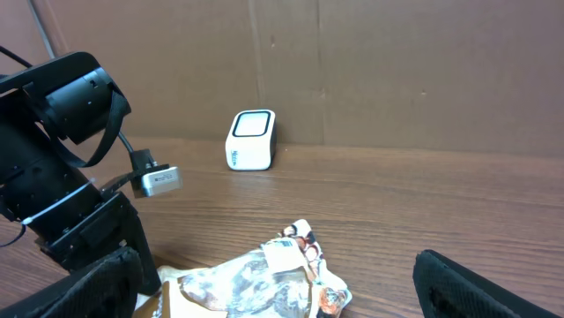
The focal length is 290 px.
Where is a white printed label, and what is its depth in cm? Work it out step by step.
Position in the image: (283, 253)
Edges: (266, 260), (299, 249)
Apparent size = √((299 - 266)² + (260 - 249)²) = 35 px
Real size ≈ 3.8 cm
Depth = focal length · real size / apparent size = 290 · 3.8 / 35 = 31.5 cm
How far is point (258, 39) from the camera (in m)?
0.605
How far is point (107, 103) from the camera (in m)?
0.246
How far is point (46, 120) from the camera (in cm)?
22.4
